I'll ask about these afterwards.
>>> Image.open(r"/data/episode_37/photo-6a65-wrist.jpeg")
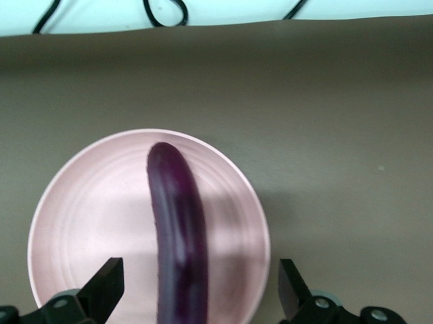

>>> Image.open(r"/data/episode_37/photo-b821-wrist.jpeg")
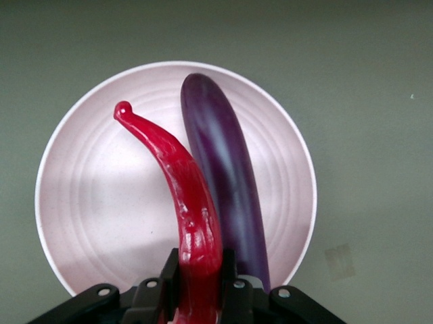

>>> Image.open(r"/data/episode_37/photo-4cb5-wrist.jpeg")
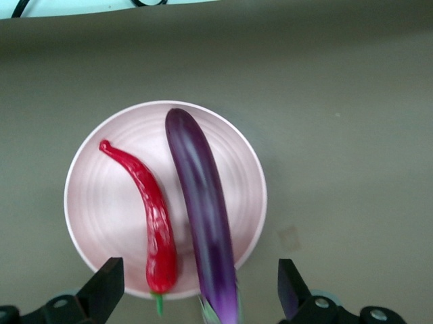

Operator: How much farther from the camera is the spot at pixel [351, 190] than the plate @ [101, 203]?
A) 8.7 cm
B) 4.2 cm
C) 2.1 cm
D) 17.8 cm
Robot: B
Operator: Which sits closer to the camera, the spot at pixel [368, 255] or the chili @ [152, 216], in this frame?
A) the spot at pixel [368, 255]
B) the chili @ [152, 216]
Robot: B
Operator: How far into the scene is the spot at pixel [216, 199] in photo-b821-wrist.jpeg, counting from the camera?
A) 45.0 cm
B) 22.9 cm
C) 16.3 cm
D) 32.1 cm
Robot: C
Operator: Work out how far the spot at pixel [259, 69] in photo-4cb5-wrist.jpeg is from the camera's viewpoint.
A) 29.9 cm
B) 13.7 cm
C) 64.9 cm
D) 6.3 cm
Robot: A
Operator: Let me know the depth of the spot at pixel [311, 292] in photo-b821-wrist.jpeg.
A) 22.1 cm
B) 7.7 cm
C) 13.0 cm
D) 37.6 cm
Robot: A
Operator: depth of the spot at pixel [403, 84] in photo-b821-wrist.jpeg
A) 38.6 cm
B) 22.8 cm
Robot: B
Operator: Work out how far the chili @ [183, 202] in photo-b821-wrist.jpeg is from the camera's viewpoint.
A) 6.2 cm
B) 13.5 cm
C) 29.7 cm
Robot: B
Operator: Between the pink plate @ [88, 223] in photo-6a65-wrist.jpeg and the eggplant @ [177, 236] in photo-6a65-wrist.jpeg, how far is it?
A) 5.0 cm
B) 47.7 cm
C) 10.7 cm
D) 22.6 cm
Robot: C
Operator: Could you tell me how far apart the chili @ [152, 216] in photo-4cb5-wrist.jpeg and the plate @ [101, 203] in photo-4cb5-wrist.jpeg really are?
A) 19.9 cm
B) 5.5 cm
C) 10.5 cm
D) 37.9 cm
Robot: B
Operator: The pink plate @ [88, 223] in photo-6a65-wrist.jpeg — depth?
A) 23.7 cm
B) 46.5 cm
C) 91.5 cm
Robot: A
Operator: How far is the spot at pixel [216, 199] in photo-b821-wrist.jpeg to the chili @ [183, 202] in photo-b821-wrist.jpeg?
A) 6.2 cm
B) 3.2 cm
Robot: B
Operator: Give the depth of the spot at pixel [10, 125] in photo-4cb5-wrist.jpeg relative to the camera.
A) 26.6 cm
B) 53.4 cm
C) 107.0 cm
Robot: A
